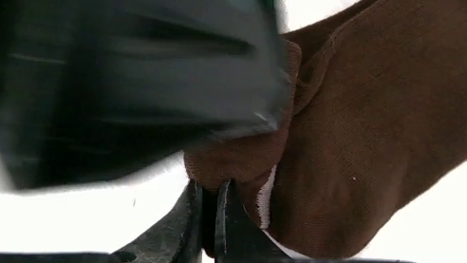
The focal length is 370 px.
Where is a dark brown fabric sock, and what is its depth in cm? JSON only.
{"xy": [407, 80], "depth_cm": 15.0}
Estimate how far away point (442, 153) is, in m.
0.150
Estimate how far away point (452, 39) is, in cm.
14.7
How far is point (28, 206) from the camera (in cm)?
17.8
